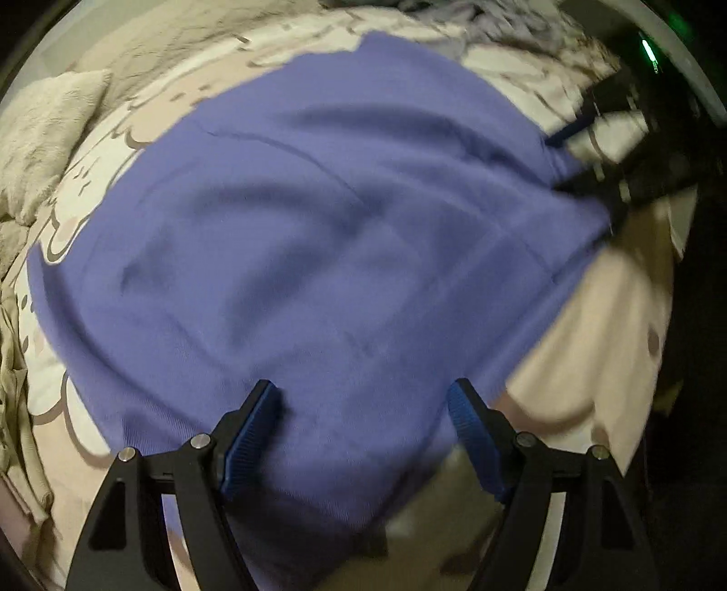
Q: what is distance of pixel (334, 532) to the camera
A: Roughly 0.09 m from the viewpoint.
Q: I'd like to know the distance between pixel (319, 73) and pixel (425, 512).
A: It comes to 0.36 m.
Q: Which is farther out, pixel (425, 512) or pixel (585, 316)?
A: Probably pixel (585, 316).
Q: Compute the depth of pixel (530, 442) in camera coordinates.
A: Roughly 0.06 m from the viewpoint.
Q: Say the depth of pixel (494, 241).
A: Pixel (494, 241) sits about 0.13 m away.
